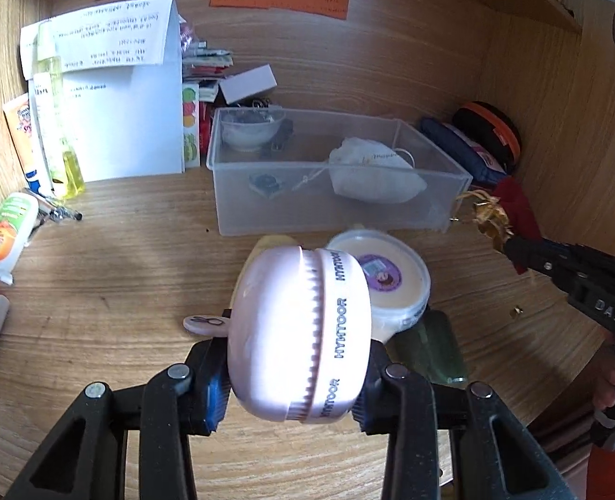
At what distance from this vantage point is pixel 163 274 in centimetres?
20.8

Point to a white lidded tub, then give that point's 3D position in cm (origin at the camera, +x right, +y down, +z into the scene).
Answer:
(388, 278), at (4.5, 1.6, 15.7)

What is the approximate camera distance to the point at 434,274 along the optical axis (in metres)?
0.26

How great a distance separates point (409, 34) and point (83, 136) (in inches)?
20.41

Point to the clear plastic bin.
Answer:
[336,217]

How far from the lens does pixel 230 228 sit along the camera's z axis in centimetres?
24.7

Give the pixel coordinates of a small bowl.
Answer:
(249, 128)

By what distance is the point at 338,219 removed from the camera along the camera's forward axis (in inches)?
10.63

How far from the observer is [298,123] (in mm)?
343

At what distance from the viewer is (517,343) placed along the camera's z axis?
0.20 m

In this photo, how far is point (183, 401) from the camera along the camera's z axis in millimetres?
67

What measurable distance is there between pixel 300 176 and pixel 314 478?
20.9cm

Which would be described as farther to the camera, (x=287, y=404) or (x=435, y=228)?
(x=435, y=228)

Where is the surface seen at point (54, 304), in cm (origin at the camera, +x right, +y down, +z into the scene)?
(-19.9, 4.5, 16.1)

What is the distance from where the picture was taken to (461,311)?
227mm

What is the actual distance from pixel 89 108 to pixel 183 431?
348mm

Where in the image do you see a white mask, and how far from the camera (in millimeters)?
(372, 173), 236 millimeters

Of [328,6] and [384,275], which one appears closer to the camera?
[384,275]

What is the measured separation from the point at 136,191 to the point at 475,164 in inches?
18.45

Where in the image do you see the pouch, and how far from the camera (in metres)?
[517, 208], 0.173 metres

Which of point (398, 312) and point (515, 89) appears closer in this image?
point (398, 312)

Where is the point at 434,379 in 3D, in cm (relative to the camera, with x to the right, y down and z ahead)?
(7.4, 7.5, 14.5)
